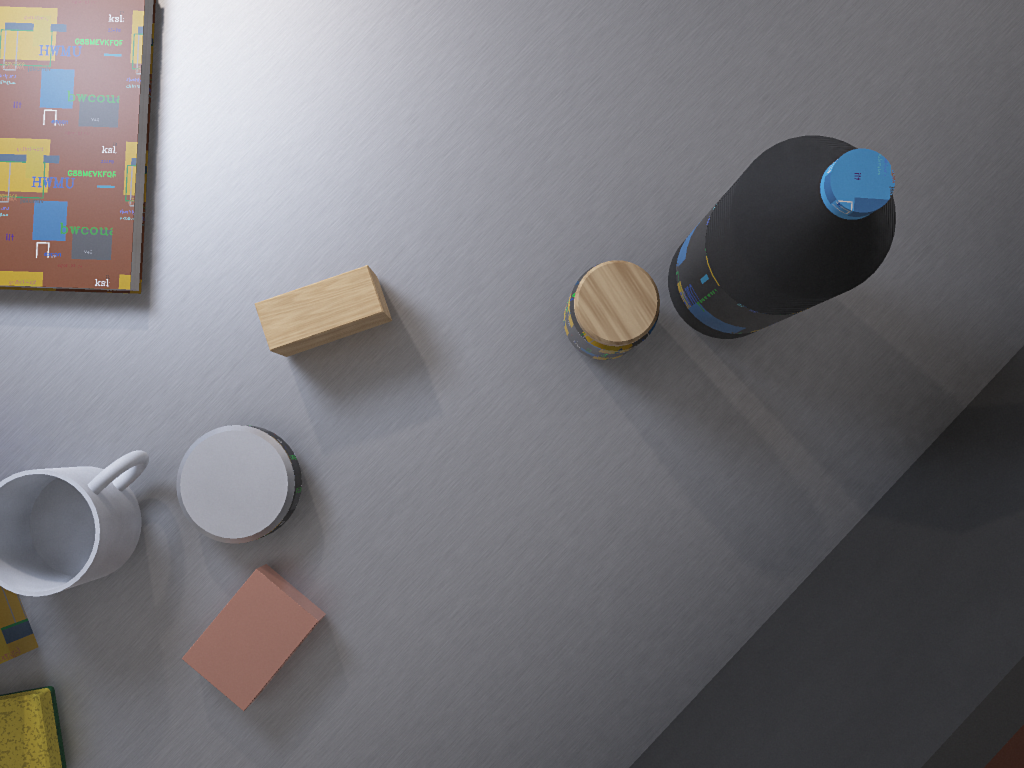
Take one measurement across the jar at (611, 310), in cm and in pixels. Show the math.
True size ≈ 5.7 cm
Edges: (579, 278), (641, 340)
Size in pixels = √((641 − 579)² + (340 − 278)²) = 88 px
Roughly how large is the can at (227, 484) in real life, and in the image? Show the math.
True size ≈ 8.8 cm
Edges: (176, 484), (301, 484)
Size in pixels = 301 − 176 = 125 px
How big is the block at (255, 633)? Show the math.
True size ≈ 8.8 cm
Edges: (213, 685), (294, 587)
Size in pixels = √((294 − 213)² + (685 − 587)²) = 127 px
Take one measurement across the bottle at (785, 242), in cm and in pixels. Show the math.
True size ≈ 8.3 cm
Edges: (750, 164), (813, 305)
Size in pixels = √((813 − 750)² + (305 − 164)²) = 154 px
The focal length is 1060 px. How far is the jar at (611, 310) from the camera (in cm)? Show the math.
Depth = focal length × true size ÷ size in pixels = 1060 × 5.7 ÷ 88 = 68.7 cm
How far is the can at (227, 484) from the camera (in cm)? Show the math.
Depth = focal length × true size ÷ size in pixels = 1060 × 8.8 ÷ 125 = 74.6 cm
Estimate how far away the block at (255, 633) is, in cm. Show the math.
Depth = focal length × true size ÷ size in pixels = 1060 × 8.8 ÷ 127 = 73.4 cm
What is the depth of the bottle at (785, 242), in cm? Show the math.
Depth = focal length × true size ÷ size in pixels = 1060 × 8.3 ÷ 154 = 57.1 cm
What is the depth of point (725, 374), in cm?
79.6
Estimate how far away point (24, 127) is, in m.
0.781
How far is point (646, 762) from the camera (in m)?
0.759
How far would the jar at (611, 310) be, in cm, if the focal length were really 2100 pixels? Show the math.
Depth = focal length × true size ÷ size in pixels = 2100 × 5.7 ÷ 88 = 136.0 cm
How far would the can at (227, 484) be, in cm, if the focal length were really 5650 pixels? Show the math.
Depth = focal length × true size ÷ size in pixels = 5650 × 8.8 ÷ 125 = 397.8 cm
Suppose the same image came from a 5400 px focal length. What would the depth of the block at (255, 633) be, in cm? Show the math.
Depth = focal length × true size ÷ size in pixels = 5400 × 8.8 ÷ 127 = 374.2 cm
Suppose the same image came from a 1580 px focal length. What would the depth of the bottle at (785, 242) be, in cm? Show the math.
Depth = focal length × true size ÷ size in pixels = 1580 × 8.3 ÷ 154 = 85.2 cm
